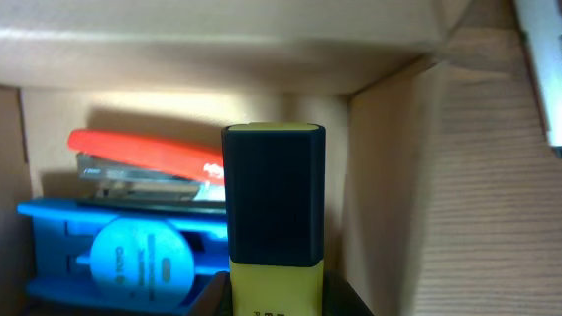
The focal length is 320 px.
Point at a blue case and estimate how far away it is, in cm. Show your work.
Pixel: (130, 261)
Opposite edges: (116, 308), (126, 211)
Span in the image = √((126 − 116)² + (308 − 211)²) = 98 px
Physical span ≈ 5.2 cm
Distance from the camera = focal length × physical span ÷ span in the image = 320 × 5.2 ÷ 98 = 17.0 cm
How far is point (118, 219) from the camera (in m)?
0.157
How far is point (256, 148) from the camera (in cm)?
7.6
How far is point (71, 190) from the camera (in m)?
0.183
